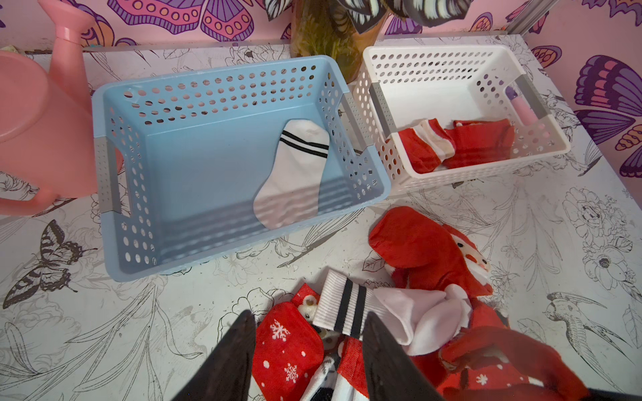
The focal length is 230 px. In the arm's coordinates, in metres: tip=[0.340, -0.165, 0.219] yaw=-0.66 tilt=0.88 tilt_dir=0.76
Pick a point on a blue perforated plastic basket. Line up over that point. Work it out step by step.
Blue perforated plastic basket: at (208, 77)
Going straight down, the gripper lands at: (282, 306)
Error right in the picture ≈ -0.107 m
Error up in the picture ≈ 0.252 m
Picture right, in the arm's axes = (cos(yaw), sin(yaw)) = (cos(-0.66), sin(-0.66)) = (0.790, -0.613)
Picture up, in the arm's axes = (-sin(yaw), cos(yaw)) = (0.613, 0.790)
Move = error right × picture right + error up × picture up = -0.107 × (0.790, -0.613) + 0.252 × (0.613, 0.790) = (0.070, 0.265) m
New position = tip + move = (0.340, -0.165) + (0.070, 0.265) = (0.410, 0.100) m
Distance to move = √(0.070² + 0.265²) = 0.274 m
Lined up to begin with (within 0.02 m)? 0.274 ≥ 0.02, so no
